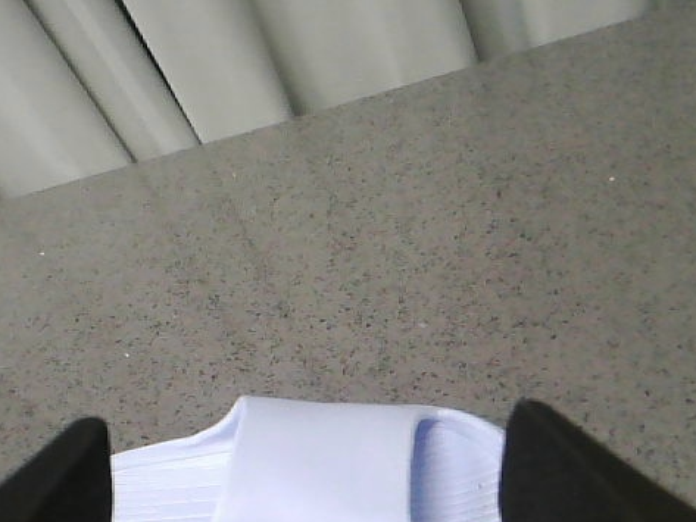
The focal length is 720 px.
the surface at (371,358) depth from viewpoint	395 mm.
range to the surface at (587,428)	320 mm.
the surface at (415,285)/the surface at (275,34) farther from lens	The surface at (275,34).
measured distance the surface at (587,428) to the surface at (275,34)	434 mm.
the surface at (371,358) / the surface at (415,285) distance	56 mm.
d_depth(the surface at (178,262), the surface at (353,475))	249 mm.
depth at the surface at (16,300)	574 mm.
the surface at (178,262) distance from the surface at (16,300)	151 mm.
